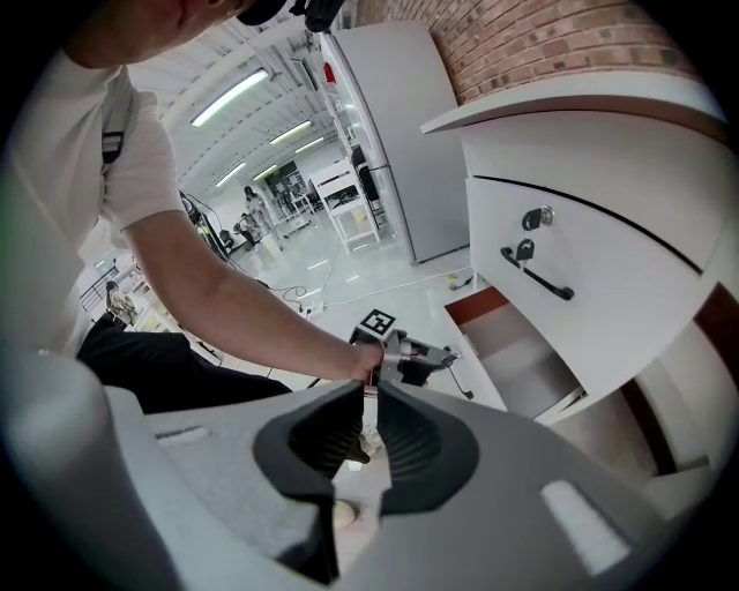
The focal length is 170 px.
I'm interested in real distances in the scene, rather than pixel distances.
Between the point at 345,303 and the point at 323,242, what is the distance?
5.143 feet

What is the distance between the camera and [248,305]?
20.4cm

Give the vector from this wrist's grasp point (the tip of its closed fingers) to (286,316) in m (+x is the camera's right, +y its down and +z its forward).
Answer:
(-0.113, -0.020, 0.130)

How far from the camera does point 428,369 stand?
314 mm

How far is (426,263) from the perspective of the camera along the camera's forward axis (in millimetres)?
1198

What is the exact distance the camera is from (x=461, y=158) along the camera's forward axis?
809 millimetres

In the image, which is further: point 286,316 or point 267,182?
point 267,182

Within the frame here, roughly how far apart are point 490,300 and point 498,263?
0.191 meters

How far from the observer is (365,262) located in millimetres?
1544

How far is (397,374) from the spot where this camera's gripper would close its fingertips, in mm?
193

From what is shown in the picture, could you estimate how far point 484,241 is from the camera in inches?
10.19

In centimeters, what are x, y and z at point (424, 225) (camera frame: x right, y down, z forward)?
(34.0, -43.2, 104.7)

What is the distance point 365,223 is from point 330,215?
3.064 feet

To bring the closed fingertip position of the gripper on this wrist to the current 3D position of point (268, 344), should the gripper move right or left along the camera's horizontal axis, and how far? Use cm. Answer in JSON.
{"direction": "left", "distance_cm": 13.2}

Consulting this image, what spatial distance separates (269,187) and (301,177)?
1002 millimetres

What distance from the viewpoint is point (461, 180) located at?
0.891 meters

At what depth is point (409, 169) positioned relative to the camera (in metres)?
0.835

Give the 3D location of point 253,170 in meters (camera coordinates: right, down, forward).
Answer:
(-3.275, -3.456, 3.766)

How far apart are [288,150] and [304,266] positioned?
13.343 feet

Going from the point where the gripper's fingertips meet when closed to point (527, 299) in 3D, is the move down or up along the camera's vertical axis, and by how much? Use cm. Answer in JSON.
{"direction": "up", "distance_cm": 4.5}

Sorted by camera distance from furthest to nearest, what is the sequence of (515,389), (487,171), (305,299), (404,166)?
(305,299)
(404,166)
(515,389)
(487,171)

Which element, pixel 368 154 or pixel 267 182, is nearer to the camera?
pixel 368 154

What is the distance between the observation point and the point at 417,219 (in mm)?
1021

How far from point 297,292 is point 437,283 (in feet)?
4.149

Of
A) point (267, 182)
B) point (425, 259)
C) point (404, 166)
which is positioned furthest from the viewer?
point (267, 182)

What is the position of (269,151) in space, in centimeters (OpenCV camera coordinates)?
(-272.5, -383.4, 357.8)

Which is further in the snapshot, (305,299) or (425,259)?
(305,299)
